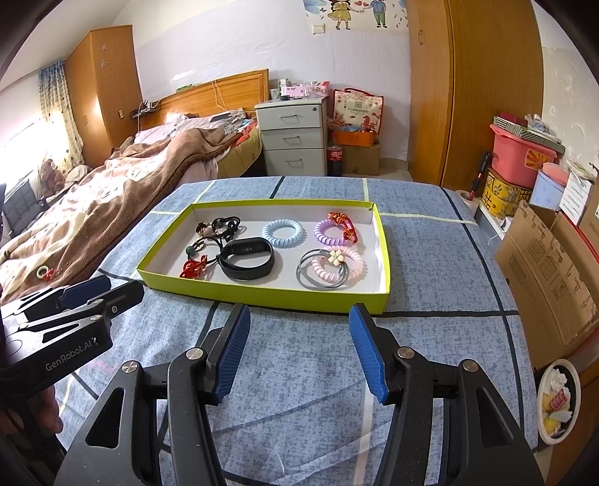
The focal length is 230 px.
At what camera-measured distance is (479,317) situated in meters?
0.173

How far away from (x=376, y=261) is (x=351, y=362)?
11.8cm

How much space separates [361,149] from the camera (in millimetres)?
1442

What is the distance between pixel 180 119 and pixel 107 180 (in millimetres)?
893

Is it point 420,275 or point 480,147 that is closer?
point 420,275

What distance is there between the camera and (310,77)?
1.342 meters

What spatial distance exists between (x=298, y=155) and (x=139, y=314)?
1.317 meters

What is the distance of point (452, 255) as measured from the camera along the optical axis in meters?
0.241

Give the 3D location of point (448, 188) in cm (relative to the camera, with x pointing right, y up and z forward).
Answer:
(71.8, 30.1, 90.3)

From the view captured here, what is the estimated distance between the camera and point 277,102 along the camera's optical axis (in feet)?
3.757

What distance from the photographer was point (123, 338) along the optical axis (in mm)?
192

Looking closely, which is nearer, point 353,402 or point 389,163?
point 353,402

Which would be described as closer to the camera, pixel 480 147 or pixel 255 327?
pixel 255 327

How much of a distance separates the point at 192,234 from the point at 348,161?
1438 millimetres

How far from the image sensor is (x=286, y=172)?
4.693 ft

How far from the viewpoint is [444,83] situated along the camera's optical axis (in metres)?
0.633

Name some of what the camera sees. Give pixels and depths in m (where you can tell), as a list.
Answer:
- shallow yellow-green tray [262,293]: 0.200 m
- blue coil tie [282,232]
- flower [336,255]: 0.229 m
- red clip [352,235]: 0.256 m
- black wristband [246,258]: 0.269 m
- bowl [557,402]

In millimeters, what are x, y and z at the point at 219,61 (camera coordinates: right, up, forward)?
(-641, 1558, 1333)
